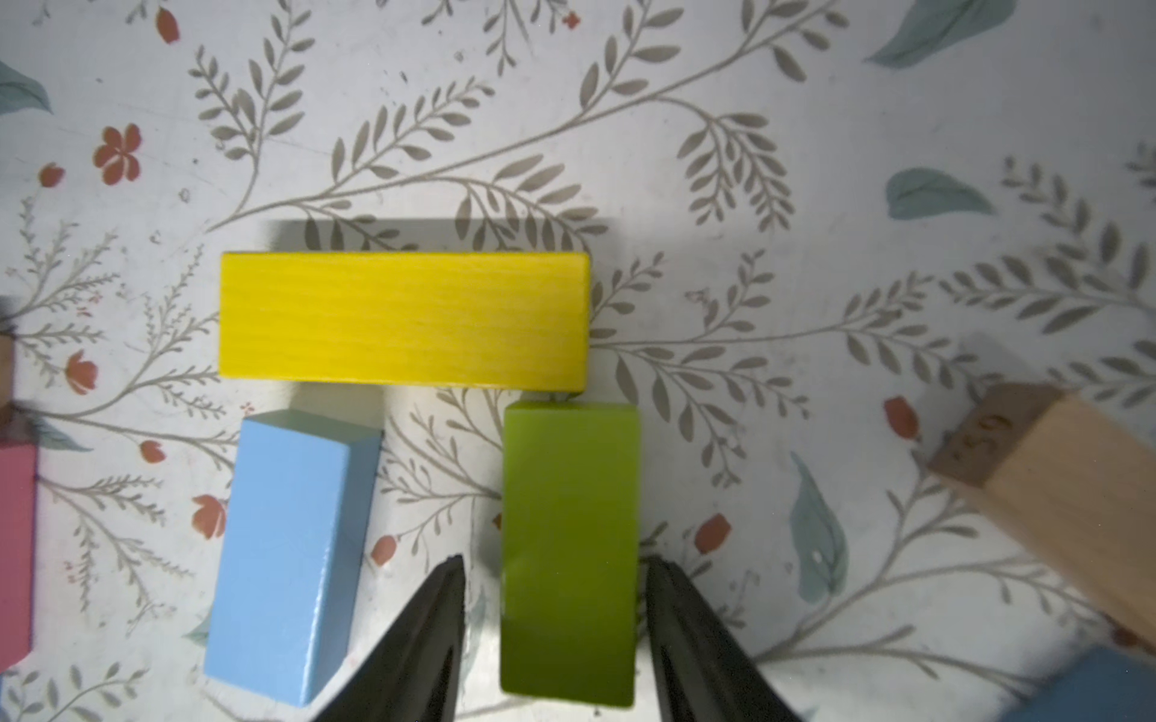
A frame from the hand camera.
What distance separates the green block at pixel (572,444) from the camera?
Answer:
~8.7 cm
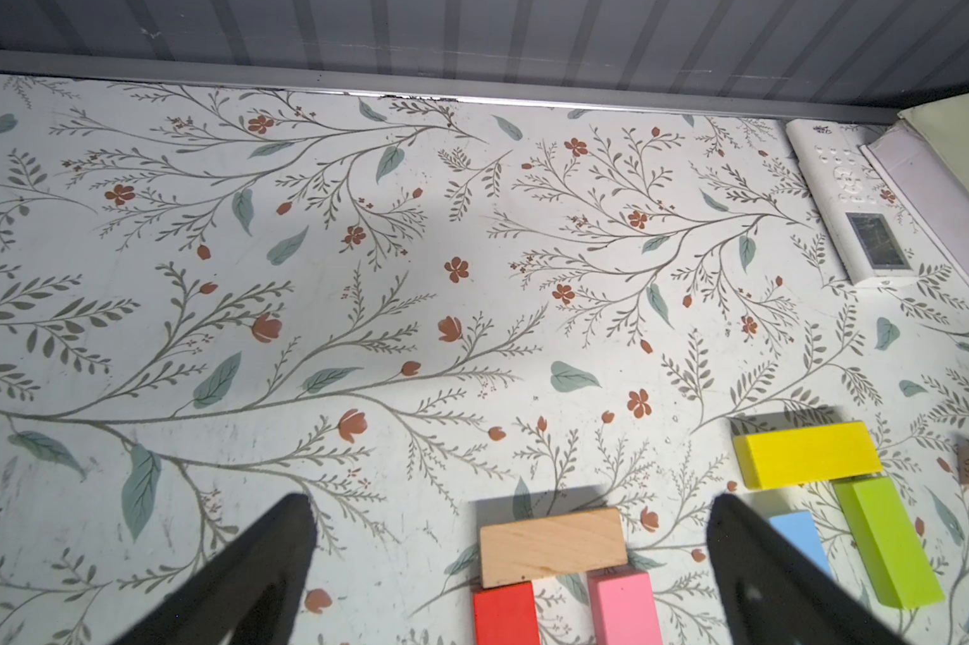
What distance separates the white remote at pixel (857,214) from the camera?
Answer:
~35.3 cm
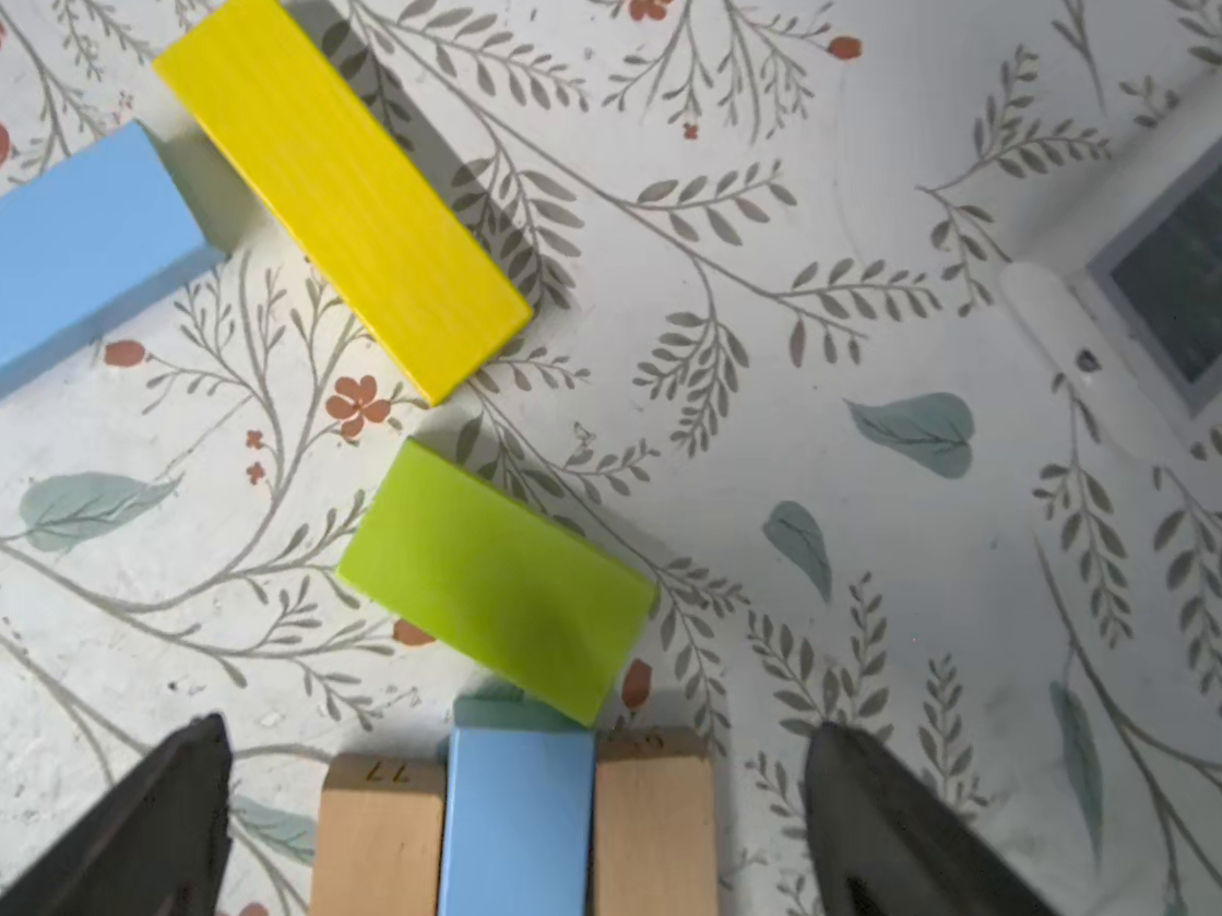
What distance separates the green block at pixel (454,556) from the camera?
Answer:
~15.0 cm
